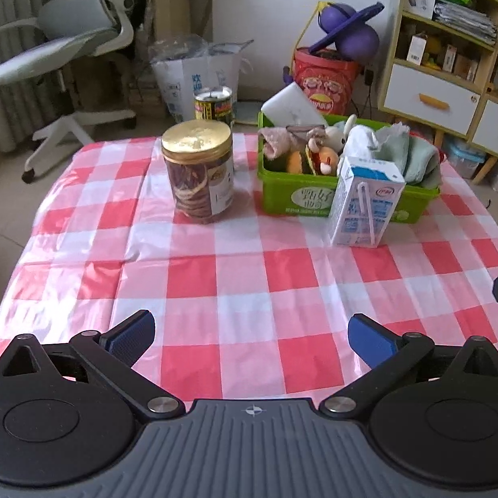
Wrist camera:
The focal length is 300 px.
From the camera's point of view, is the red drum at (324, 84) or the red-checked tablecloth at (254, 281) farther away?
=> The red drum
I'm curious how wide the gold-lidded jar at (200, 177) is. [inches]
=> Approx. 3.0 inches
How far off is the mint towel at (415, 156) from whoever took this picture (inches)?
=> Approx. 13.1 inches
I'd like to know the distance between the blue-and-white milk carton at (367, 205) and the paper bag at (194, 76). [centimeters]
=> Approx. 96.6 centimeters
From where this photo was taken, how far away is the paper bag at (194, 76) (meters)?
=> Approx. 0.986 meters
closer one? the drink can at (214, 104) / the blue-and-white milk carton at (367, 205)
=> The blue-and-white milk carton
